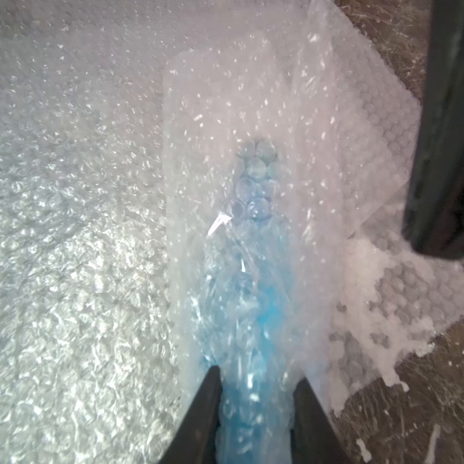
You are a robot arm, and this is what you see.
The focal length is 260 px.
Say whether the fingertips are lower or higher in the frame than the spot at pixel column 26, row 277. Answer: lower
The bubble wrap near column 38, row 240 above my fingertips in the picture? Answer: yes
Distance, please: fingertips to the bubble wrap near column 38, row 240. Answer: about 14.5 cm
